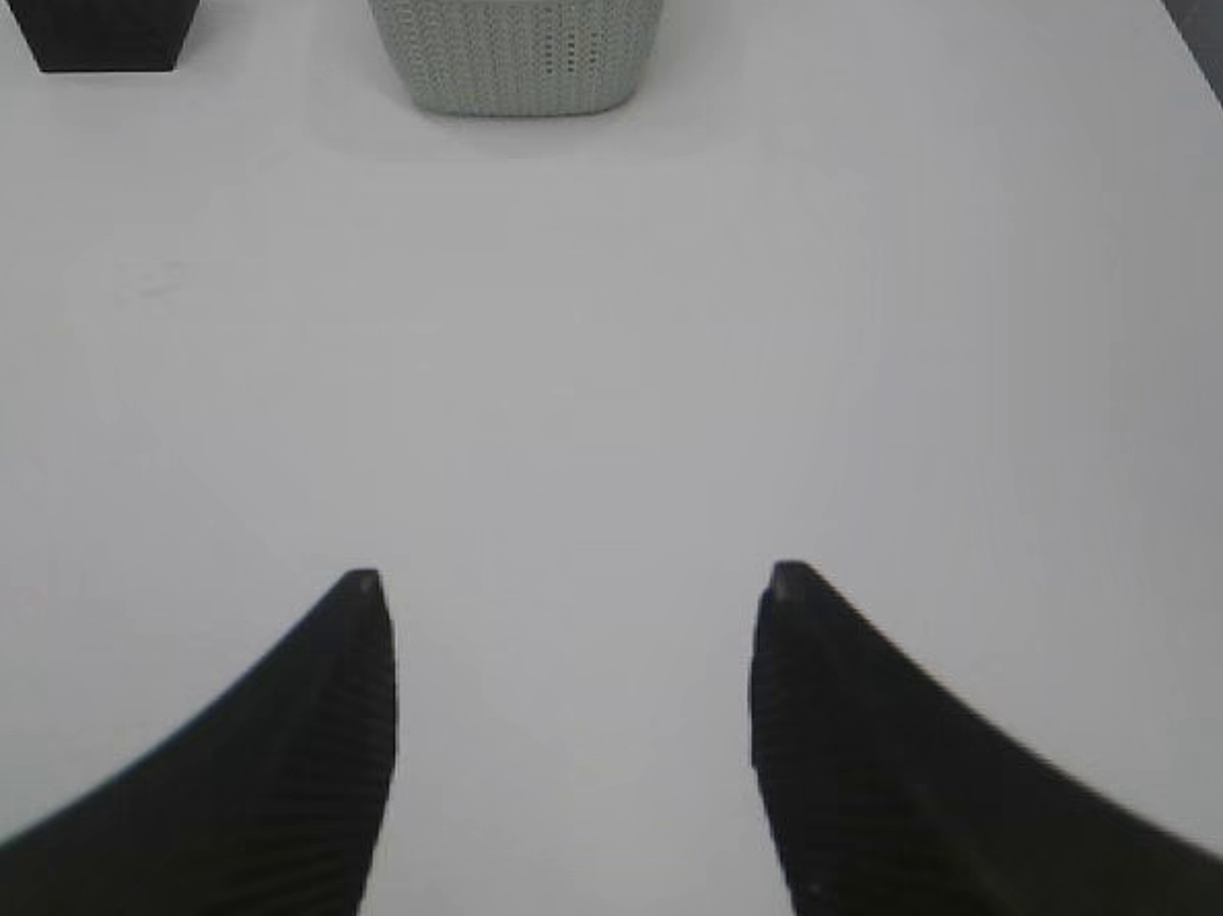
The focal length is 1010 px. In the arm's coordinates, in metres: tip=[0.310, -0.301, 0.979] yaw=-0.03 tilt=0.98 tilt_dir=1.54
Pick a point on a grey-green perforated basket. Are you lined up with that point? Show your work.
Grey-green perforated basket: at (536, 25)
Spot straight below the gripper: (561, 844)
Error right in the image ~ -0.008 m
Error up in the image ~ 0.337 m
Image right, in the arm's axes = (cos(yaw), sin(yaw)) = (cos(-0.03), sin(-0.03)) = (1.000, -0.030)
Image up, in the arm's axes = (-sin(yaw), cos(yaw)) = (0.030, 1.000)
Move = error right * image right + error up * image up = -0.008 * (1.000, -0.030) + 0.337 * (0.030, 1.000) = (0.002, 0.337) m
Goal = tip + move = (0.310, -0.301) + (0.002, 0.337) = (0.312, 0.036) m
Distance to move = sqrt(0.002**2 + 0.337**2) = 0.337 m
Lined up (within 0.02 m)? 0.337 >= 0.02, so no
